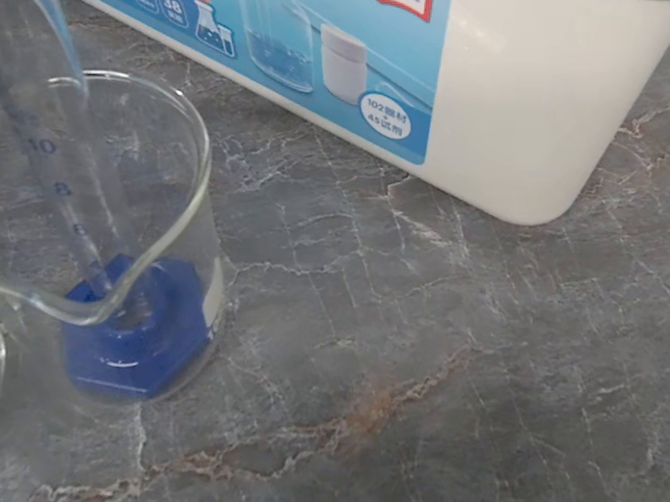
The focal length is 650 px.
**Question:** Which one is less deep in the scene, pixel (323,67) or pixel (541,107)?
**Answer:** pixel (541,107)

**Question:** In this picture, how far from the camera is pixel (248,156)?
**Answer:** 23.8 cm

**Question:** is pixel (598,191) nearer to camera compared to pixel (639,408)
Reply YES or NO.
**Answer:** NO

**Question:** In this picture, how far from the camera is pixel (263,459)?
**Answer:** 18.3 cm

**Question:** Given 9.4 cm, is pixel (654,292) nearer the camera than that? Reply YES or NO.
**Answer:** NO

